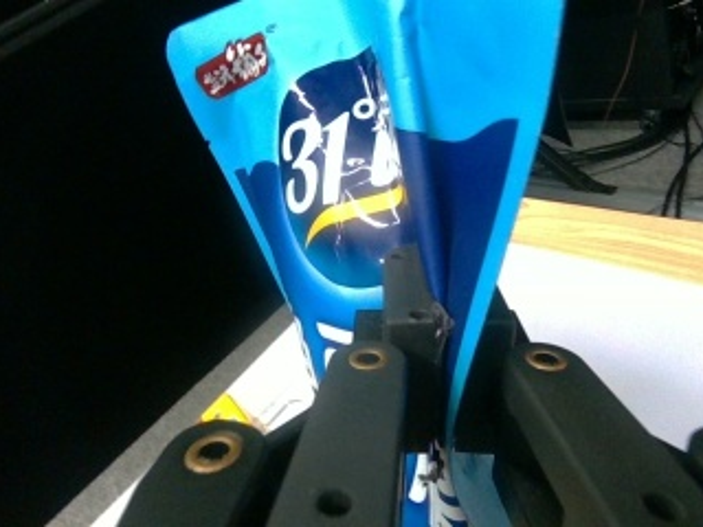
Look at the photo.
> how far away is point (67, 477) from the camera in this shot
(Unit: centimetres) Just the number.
111
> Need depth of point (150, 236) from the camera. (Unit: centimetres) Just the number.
103
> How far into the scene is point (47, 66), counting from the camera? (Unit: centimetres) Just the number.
84
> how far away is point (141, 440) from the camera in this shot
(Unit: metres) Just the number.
1.18
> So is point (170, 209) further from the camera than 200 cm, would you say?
No.
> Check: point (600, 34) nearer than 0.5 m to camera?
No.
